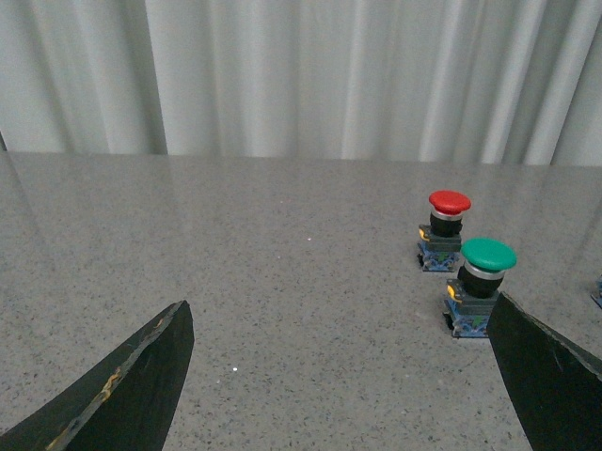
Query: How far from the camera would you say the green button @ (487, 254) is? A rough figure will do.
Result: 11 in
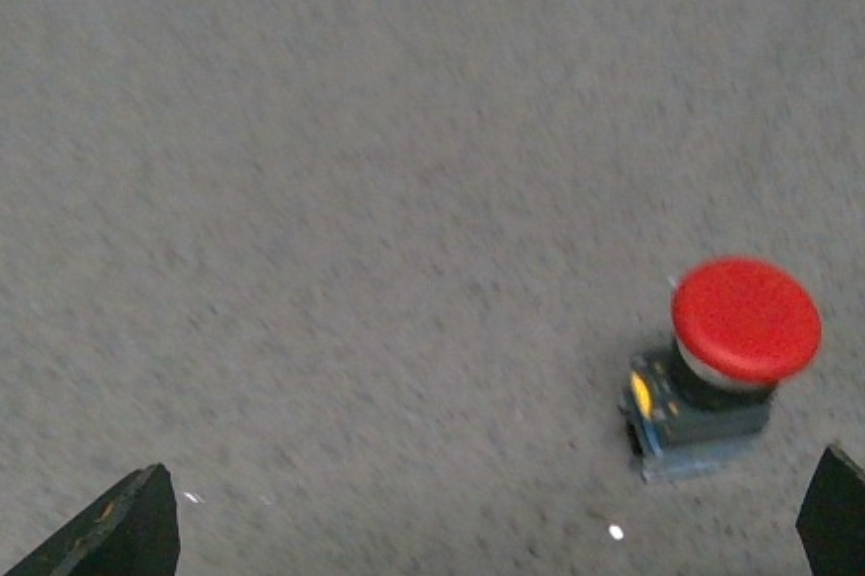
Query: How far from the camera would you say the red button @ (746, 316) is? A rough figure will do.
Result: 8 in
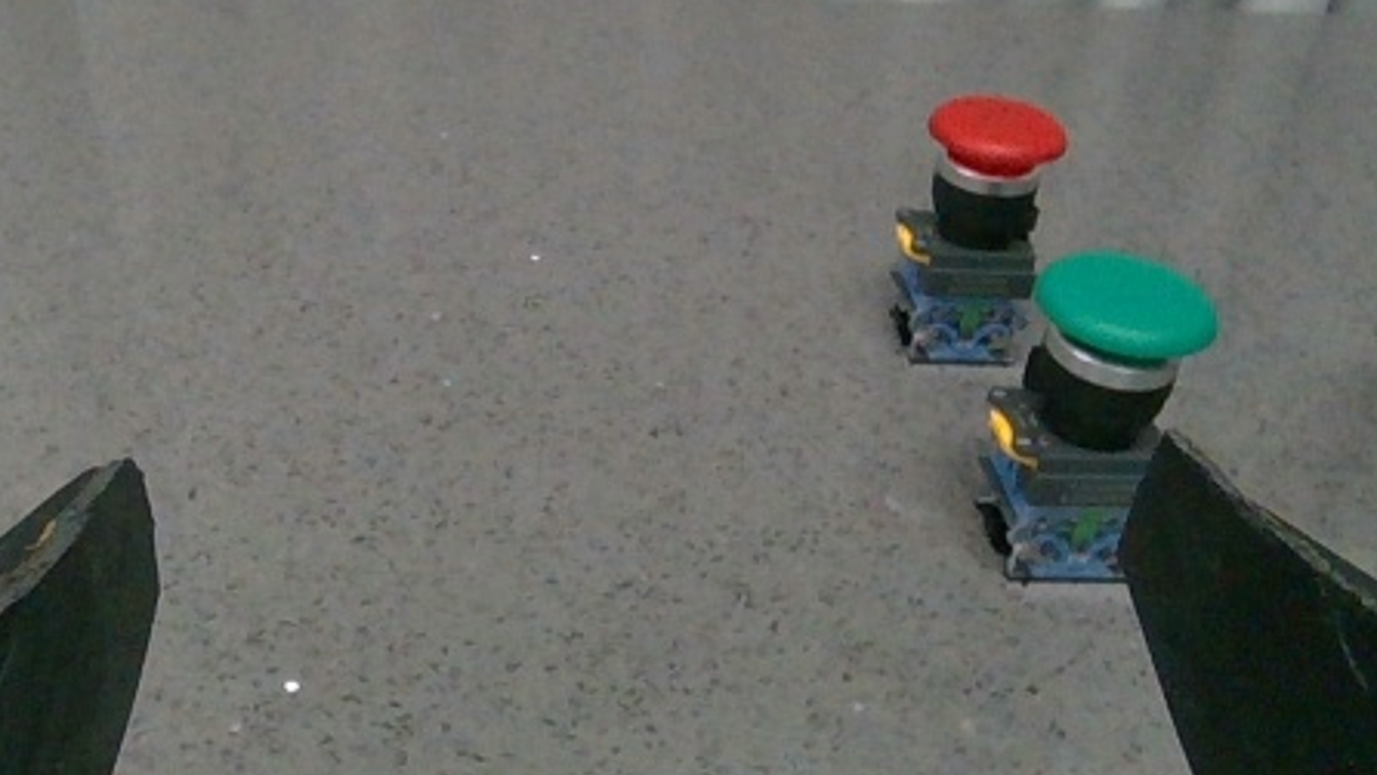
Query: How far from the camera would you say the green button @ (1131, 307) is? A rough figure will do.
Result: 11 in
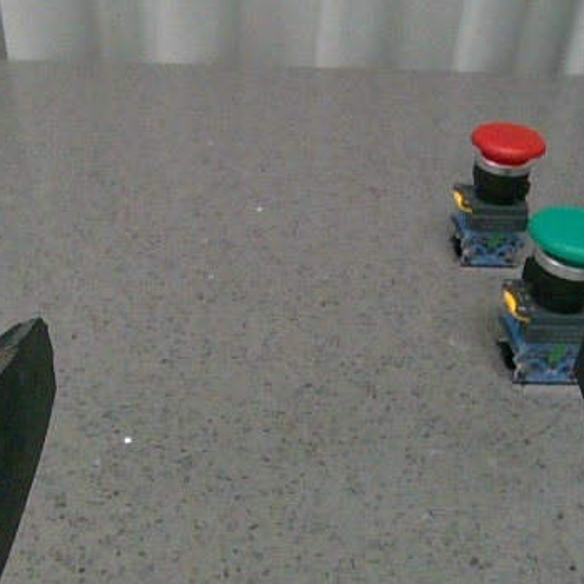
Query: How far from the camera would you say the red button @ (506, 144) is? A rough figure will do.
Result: 14 in
